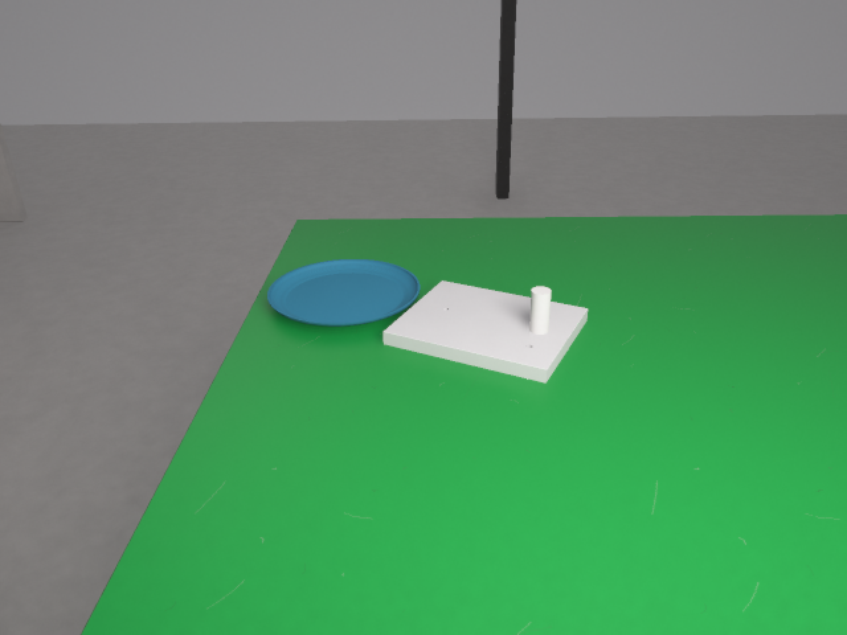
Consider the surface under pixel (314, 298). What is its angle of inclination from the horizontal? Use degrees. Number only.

0

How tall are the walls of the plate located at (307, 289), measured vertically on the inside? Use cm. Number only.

1.1

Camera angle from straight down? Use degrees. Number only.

63

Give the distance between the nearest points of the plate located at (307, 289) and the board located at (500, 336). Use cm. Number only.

0.6

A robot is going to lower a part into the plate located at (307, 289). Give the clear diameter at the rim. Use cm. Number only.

18.0

